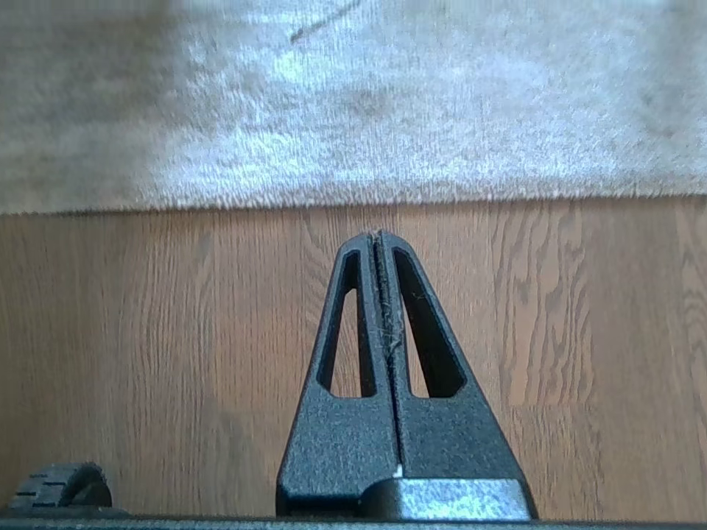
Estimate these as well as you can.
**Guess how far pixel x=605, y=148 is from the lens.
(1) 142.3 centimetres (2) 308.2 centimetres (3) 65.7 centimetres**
3

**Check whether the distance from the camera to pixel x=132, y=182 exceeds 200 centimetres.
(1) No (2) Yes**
1

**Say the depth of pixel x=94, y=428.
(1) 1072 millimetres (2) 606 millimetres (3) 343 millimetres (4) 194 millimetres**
2

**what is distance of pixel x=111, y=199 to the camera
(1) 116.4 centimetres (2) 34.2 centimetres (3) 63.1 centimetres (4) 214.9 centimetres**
3

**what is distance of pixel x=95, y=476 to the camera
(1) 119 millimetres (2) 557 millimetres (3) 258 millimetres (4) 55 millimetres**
2

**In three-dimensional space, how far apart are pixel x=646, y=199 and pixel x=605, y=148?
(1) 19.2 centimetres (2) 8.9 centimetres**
2

